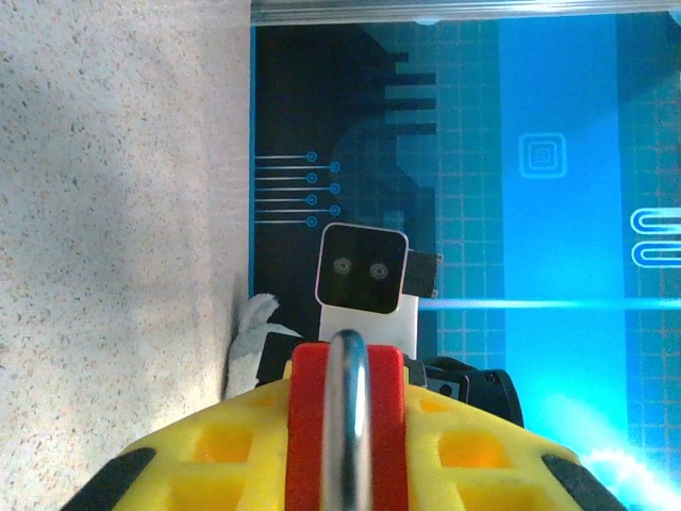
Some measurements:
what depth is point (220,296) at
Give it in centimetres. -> 49.9 cm
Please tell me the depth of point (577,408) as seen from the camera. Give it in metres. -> 0.662 m
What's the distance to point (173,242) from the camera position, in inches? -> 14.7 in
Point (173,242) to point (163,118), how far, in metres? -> 0.107 m
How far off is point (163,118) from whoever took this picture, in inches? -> 13.9 in
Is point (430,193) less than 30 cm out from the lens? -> no
